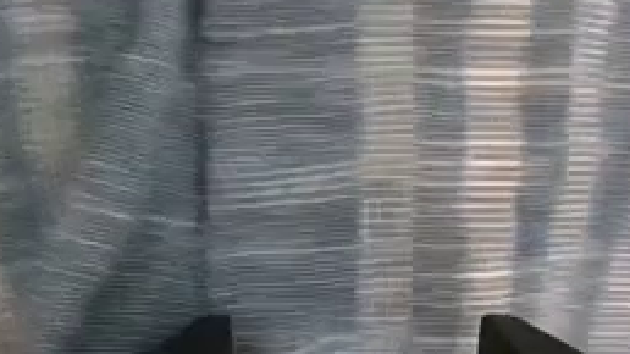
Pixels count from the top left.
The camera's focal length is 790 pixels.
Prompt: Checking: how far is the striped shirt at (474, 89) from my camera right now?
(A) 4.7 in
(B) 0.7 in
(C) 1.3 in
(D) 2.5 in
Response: (A)

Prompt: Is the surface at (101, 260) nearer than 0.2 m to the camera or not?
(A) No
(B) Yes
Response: (B)

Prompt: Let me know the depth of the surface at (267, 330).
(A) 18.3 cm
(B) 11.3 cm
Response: (B)

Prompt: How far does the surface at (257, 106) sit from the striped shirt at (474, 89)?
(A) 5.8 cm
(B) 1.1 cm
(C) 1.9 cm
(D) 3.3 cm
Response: (D)

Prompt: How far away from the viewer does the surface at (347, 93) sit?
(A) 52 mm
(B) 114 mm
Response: (B)

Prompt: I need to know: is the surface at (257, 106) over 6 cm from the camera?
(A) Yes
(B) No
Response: (A)

